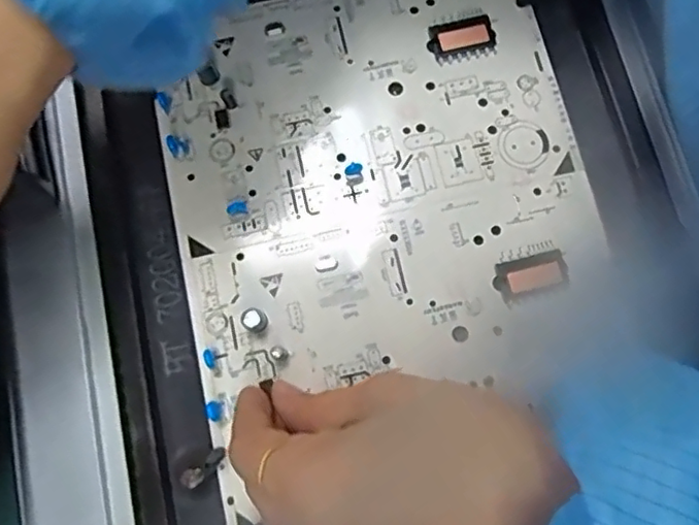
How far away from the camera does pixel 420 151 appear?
0.309 meters

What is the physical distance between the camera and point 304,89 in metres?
0.319

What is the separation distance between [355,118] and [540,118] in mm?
97

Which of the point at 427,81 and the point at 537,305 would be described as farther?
the point at 427,81

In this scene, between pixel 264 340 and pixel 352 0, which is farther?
pixel 352 0

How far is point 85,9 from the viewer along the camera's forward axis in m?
0.181

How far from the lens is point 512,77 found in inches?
12.42

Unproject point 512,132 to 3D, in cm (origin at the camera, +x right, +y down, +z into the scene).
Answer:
(8.5, -6.7, 30.9)

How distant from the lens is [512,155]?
30.7 centimetres

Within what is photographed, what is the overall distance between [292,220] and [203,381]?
8.8 cm

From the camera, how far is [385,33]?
1.060 feet

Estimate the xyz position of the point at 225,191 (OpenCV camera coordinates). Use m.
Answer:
(-0.063, -0.036, 0.310)

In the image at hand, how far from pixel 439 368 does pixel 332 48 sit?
176mm

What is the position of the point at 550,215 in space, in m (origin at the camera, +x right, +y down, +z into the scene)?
(0.101, -0.024, 0.299)

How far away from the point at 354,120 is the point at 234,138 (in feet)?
0.205

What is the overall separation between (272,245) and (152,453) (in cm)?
11.0

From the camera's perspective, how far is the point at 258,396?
25.2 centimetres

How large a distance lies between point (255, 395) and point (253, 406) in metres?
0.010

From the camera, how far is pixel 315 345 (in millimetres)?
292

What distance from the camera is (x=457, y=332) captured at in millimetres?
290
